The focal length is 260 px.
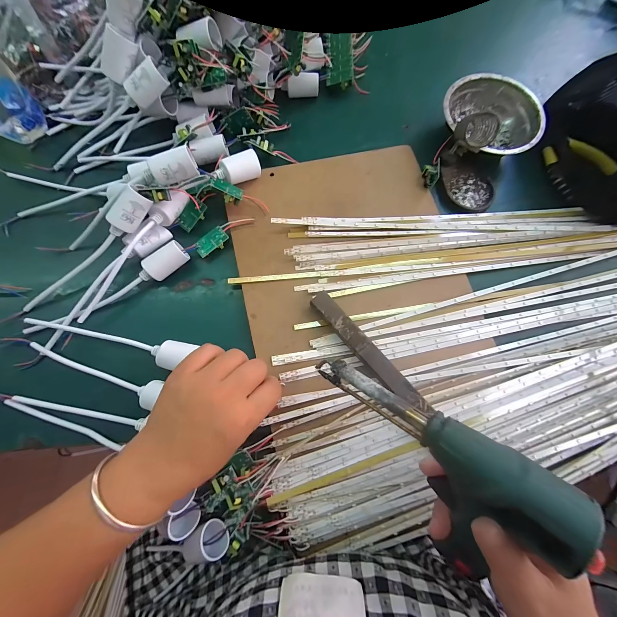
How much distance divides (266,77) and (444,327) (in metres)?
0.38

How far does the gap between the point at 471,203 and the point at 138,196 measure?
389mm

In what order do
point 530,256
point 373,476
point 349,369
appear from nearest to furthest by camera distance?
1. point 349,369
2. point 373,476
3. point 530,256

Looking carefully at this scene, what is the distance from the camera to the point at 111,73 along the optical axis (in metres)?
0.28

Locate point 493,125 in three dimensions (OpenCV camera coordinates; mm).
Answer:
(173, -172, 242)

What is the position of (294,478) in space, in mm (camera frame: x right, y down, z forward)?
(-13, 166, 253)

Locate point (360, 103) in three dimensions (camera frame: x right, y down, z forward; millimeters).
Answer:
(75, -296, 374)

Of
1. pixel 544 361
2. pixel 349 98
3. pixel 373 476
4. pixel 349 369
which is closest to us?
pixel 349 369

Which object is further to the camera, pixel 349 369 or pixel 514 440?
pixel 514 440

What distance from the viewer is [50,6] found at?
32.0 cm

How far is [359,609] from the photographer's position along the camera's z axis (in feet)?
0.57

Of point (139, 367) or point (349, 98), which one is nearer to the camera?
point (139, 367)

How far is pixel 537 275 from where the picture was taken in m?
0.31

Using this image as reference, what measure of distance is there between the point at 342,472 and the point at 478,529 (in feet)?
0.40

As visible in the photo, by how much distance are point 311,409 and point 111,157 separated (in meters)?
0.41

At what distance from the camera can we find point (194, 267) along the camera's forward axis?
307 mm

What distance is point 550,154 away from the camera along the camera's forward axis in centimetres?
34.5

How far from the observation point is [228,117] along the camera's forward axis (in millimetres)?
330

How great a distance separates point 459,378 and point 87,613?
4.289 feet

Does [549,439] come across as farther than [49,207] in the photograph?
No

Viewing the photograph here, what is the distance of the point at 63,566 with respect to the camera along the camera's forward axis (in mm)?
172

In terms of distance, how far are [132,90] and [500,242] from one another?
0.46 metres

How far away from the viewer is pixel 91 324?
0.28 metres
